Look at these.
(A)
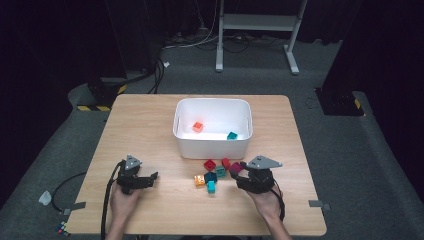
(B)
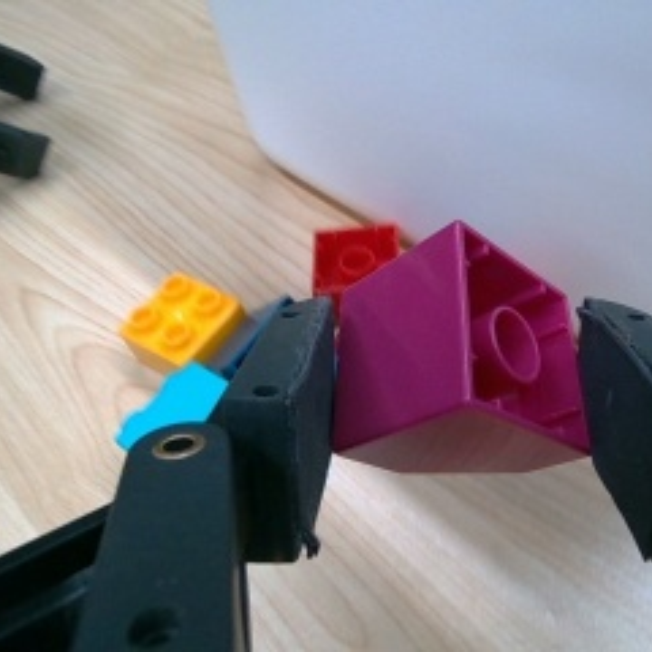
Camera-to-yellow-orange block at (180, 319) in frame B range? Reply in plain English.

Somewhere near 20.6 cm.

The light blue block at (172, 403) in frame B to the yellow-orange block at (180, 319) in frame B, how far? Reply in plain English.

Roughly 4.5 cm in a straight line.

